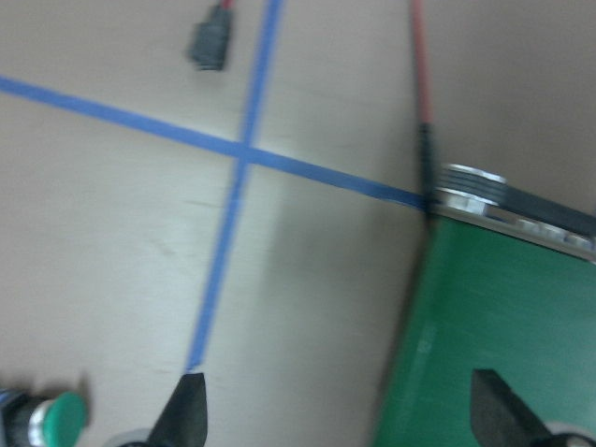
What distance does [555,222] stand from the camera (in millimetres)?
239

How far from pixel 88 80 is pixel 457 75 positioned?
0.240 meters

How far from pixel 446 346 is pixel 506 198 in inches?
3.28

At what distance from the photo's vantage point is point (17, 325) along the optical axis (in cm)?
30.0

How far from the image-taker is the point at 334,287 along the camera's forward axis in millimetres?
296

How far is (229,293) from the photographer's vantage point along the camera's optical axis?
297 millimetres

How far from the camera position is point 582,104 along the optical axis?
0.284 meters

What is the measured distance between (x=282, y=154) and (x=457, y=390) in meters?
0.174

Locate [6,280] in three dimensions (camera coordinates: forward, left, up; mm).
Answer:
(296, 199, -39)

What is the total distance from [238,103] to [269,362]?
0.582ft

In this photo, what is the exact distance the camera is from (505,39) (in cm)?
28.0

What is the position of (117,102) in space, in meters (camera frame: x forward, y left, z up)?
(0.284, 0.118, 0.079)

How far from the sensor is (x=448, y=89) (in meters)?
0.283

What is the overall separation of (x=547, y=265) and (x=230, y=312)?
195 mm

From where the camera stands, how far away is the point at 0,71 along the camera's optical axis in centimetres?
28.2

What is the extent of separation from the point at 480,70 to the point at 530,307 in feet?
0.507

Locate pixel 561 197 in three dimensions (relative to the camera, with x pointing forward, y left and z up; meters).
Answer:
(0.290, -0.177, 0.017)

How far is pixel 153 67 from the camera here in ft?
0.925
